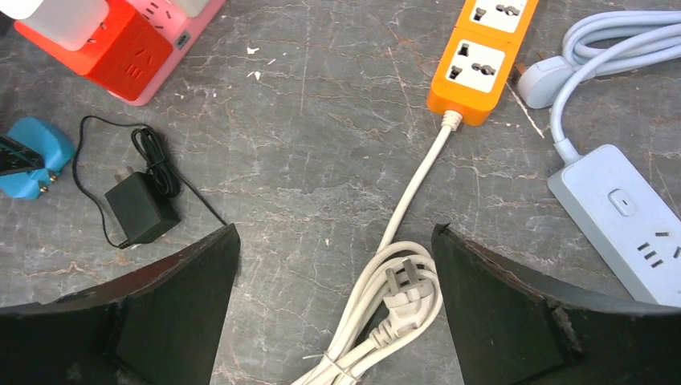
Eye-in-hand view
Next: overall length of the black adapter at (143, 208).
[1] 29 mm
[2] 54 mm
Answer:
2
nearer the camera? the black adapter at (143, 208) or the white power strip at (620, 212)
[1] the white power strip
[2] the black adapter
Answer:
1
